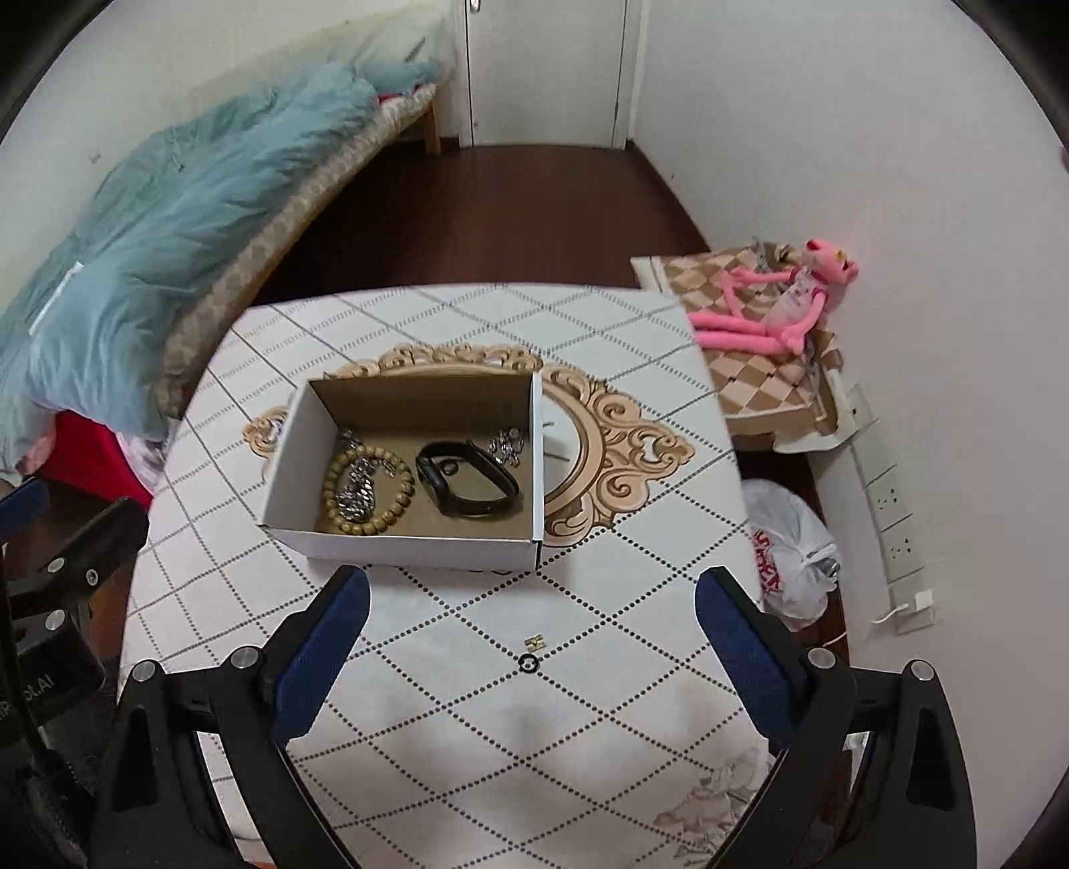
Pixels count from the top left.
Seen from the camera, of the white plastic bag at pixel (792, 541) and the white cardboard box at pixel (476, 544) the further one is the white plastic bag.
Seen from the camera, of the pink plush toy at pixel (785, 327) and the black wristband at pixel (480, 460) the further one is the pink plush toy.
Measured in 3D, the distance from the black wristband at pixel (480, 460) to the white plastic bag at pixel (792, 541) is 55.1 cm.
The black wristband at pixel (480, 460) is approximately 6.6 cm in width.
